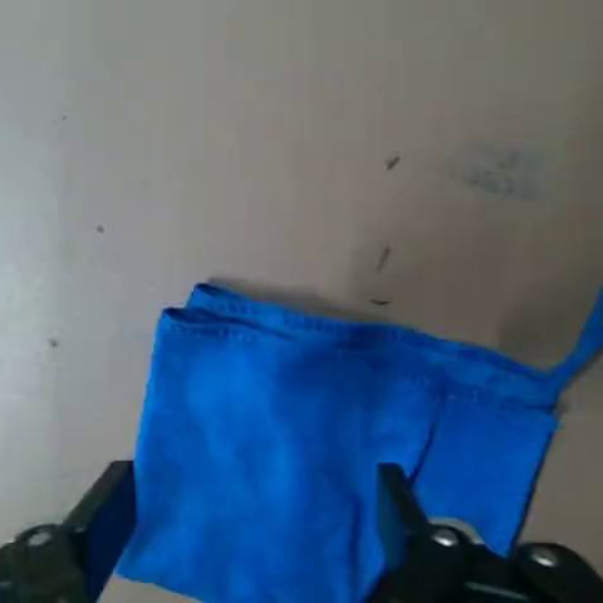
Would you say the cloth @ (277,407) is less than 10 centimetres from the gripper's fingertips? Yes.
